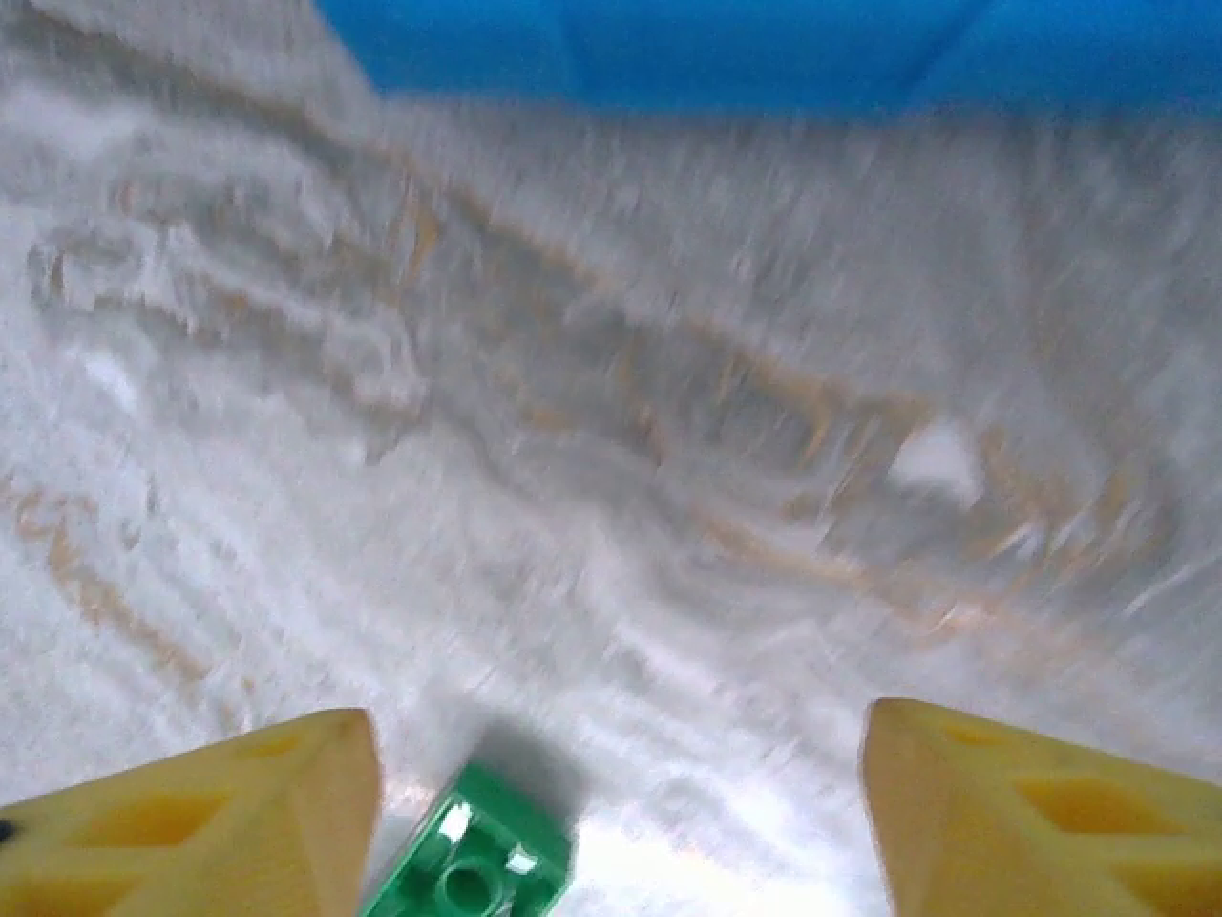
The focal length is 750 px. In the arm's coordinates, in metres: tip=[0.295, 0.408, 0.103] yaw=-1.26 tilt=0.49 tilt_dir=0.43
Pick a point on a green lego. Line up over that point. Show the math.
Green lego: pixel (468, 864)
Where the gripper would land: (643, 625)
Error right in the picture ≈ -0.037 m
Error up in the picture ≈ -0.045 m
Picture right, in the arm's axes = (cos(yaw), sin(yaw)) = (cos(-1.26), sin(-1.26)) = (0.306, -0.952)
Picture up, in the arm's axes = (-sin(yaw), cos(yaw)) = (0.952, 0.306)
Move = error right × picture right + error up × picture up = -0.037 × (0.306, -0.952) + (-0.045) × (0.952, 0.306) = (-0.054, 0.021) m
New position = tip + move = (0.295, 0.408) + (-0.054, 0.021) = (0.241, 0.429) m
Distance to move = √((-0.054)² + 0.021²) = 0.058 m
Lined up before the move (within 0.02 m)? 0.058 ≥ 0.02, so no
